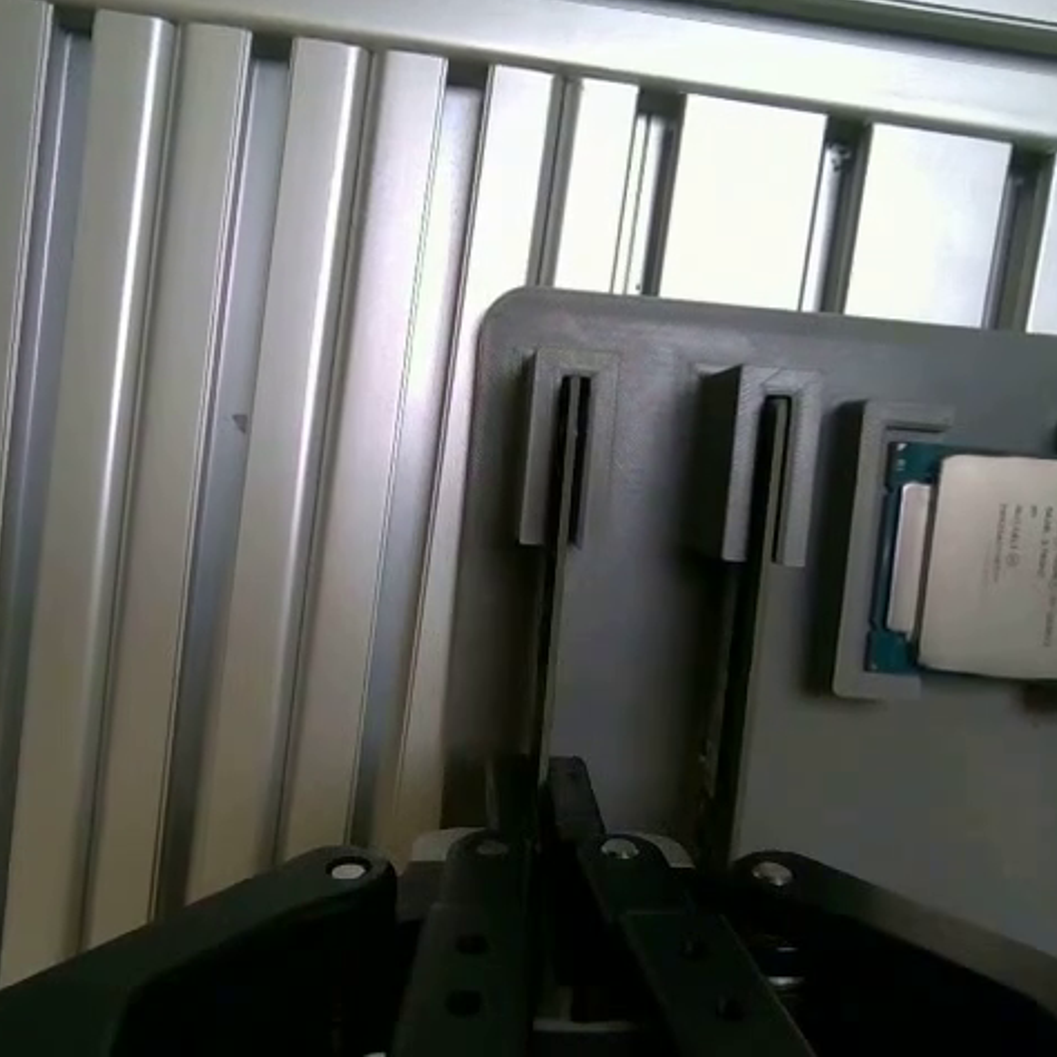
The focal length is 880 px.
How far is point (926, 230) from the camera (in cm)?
18.1
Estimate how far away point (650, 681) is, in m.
0.177
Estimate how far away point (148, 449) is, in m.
0.182
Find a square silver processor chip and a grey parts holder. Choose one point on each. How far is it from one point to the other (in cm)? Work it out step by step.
Square silver processor chip: at (1029, 531), depth ≈ 16.3 cm
Grey parts holder: at (681, 643), depth ≈ 17.6 cm
Offset in the image plane ≈ 6.6 cm
Depth offset = 17.6 - 16.3 = 1.3 cm
Straight-line distance = sqrt(offset in the image plane^2 + depth offset^2) = sqrt(6.6^2 + 1.3^2) = 6.7 cm
